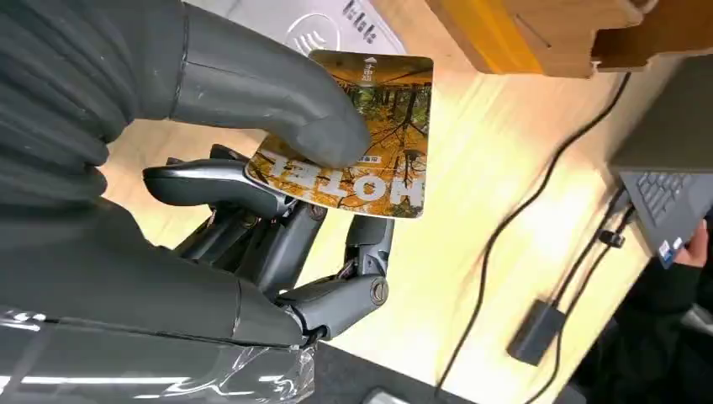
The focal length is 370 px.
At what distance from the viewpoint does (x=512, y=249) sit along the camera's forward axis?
1.190 ft

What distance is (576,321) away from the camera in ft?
1.524

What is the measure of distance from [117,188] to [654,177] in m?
0.529

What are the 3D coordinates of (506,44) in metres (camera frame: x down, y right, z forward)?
(-0.098, 0.091, 0.221)

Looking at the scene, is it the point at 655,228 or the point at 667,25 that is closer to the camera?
the point at 667,25

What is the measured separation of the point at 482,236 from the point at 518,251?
0.062 m

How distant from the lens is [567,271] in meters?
0.426

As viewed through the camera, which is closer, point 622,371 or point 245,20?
point 245,20

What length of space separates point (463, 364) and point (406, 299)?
0.133 metres

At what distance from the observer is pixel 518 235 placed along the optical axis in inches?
14.12

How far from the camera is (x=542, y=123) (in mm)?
327

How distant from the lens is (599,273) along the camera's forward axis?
45.8 centimetres

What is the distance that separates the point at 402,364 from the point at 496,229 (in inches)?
6.06

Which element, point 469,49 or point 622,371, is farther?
point 622,371

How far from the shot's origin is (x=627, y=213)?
425 mm

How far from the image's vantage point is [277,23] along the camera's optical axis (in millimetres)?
177

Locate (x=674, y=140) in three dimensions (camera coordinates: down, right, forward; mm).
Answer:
(-60, 294, 333)
